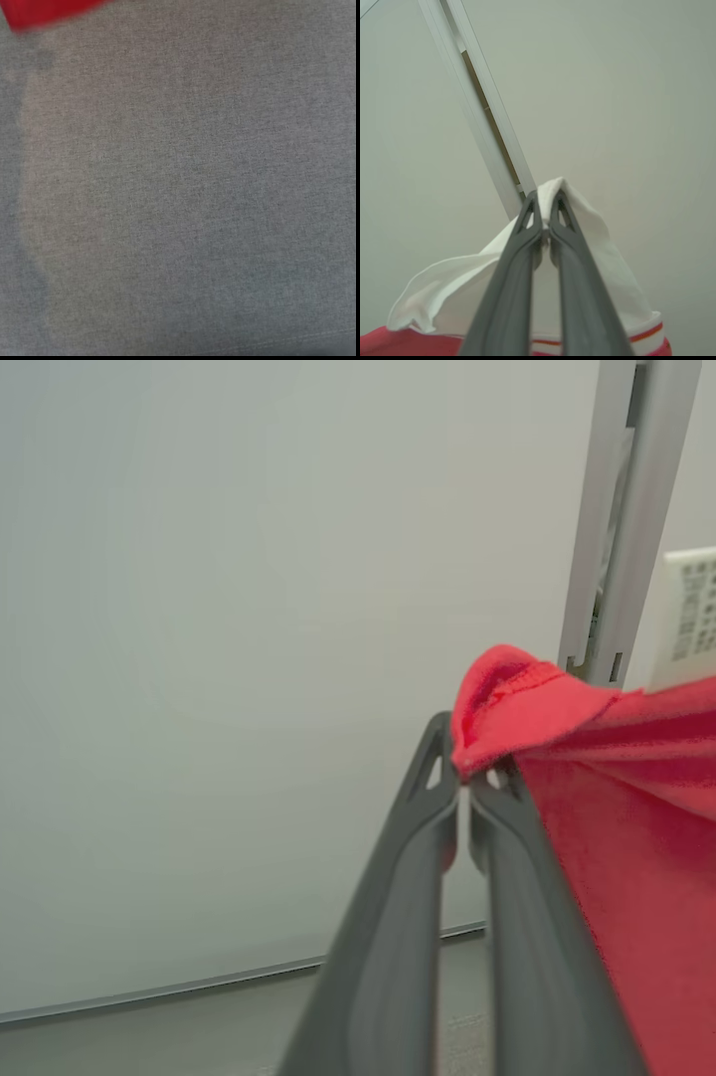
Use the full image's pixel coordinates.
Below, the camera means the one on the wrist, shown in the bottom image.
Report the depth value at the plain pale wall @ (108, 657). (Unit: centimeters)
43 centimeters.
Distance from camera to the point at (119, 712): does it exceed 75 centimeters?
No.
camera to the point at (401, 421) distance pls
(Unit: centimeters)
33 centimeters.
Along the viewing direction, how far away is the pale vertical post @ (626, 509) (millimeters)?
360 millimeters.
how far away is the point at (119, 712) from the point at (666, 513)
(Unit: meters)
0.50 meters.
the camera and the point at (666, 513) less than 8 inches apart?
No.
